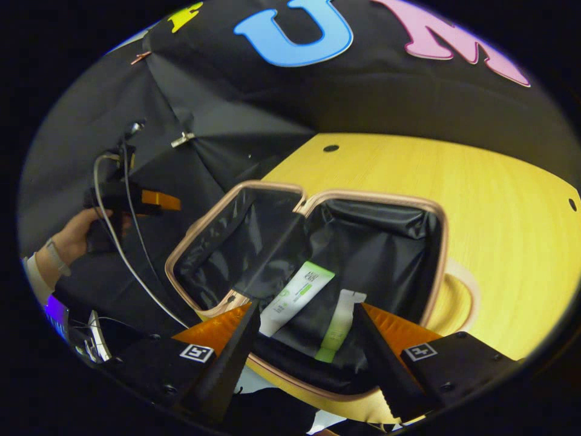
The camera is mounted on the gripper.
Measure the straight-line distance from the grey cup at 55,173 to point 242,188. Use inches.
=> Not in view
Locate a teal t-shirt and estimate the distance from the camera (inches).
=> Teal t-shirt not found
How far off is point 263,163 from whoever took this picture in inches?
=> 30.4
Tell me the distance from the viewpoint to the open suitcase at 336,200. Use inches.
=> 13.1
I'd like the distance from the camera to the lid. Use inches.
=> 17.1
